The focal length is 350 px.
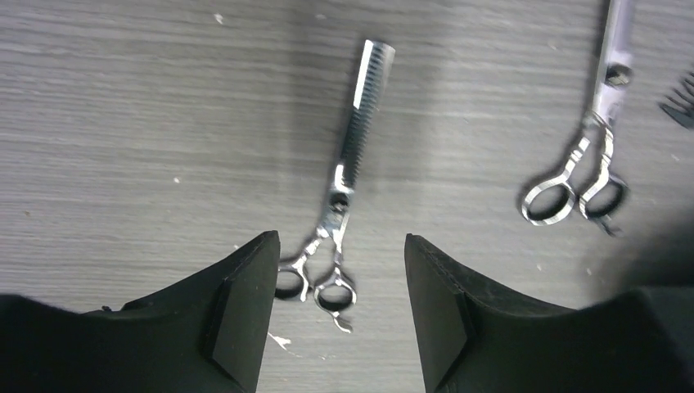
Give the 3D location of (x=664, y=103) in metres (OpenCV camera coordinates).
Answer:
(0.142, -0.042, 0.156)

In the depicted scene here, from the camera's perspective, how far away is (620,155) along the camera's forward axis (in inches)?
6.71

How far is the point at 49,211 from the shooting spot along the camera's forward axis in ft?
0.54

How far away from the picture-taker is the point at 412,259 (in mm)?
129

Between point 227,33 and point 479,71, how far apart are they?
0.10m

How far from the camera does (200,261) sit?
0.19 metres

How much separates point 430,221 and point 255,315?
0.11 metres

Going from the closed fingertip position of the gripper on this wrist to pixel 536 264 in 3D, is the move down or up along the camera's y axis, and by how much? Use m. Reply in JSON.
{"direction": "down", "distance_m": 0.021}

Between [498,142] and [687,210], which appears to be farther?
[687,210]

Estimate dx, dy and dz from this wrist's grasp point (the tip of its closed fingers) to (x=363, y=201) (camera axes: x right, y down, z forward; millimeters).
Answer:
(11, -16, 25)

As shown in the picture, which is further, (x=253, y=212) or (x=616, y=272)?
(x=616, y=272)

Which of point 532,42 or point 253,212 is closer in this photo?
point 532,42

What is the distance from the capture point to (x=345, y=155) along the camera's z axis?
6.26 inches

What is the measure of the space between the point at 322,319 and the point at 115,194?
0.440 feet

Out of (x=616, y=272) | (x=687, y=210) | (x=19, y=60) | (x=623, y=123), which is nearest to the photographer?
(x=19, y=60)

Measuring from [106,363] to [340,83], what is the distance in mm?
121

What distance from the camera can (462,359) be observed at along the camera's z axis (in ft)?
0.25

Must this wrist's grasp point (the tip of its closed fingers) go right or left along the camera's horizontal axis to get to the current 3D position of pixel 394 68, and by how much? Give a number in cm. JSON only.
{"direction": "right", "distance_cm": 2.2}

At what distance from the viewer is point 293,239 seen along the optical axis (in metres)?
0.18

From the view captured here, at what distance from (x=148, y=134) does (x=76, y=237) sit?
0.07 meters

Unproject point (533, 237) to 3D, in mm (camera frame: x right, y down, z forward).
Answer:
(103, 22, 195)

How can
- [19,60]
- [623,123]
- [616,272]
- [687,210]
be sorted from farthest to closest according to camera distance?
[616,272] > [687,210] > [623,123] > [19,60]

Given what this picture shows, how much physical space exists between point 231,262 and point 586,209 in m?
0.18

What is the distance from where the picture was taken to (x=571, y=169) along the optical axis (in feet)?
0.56

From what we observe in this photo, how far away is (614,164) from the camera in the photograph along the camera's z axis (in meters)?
0.17

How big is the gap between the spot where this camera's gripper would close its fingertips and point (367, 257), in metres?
0.05

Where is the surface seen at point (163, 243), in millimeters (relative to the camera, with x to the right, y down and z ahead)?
(-94, 24, 179)
